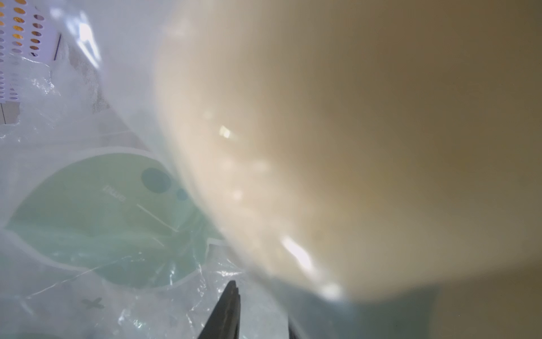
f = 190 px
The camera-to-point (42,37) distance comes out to 25.6 centimetres.
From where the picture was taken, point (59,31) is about 23.4 centimetres away.
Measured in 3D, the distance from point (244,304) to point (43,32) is 40.1 centimetres.
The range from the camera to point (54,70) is 29.1 centimetres.
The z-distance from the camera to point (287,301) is 10.5 centimetres.
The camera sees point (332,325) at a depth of 8.0 centimetres.
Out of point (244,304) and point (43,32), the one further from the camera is point (43,32).
